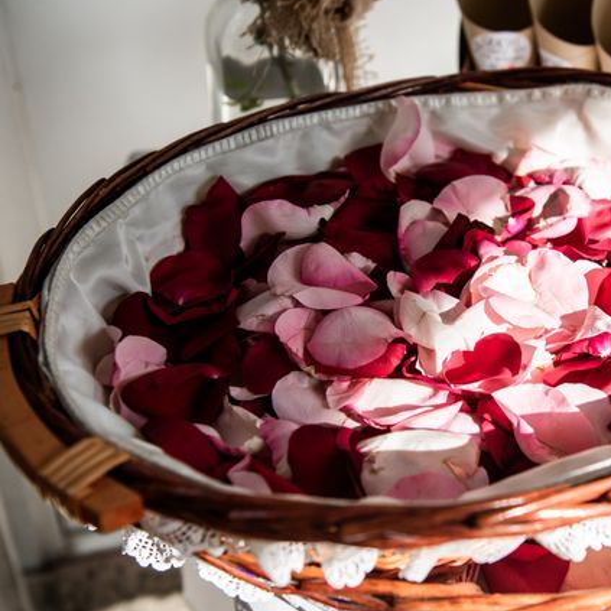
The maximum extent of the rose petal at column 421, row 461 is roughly 0.05m.
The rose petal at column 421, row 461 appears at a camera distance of 0.63m.
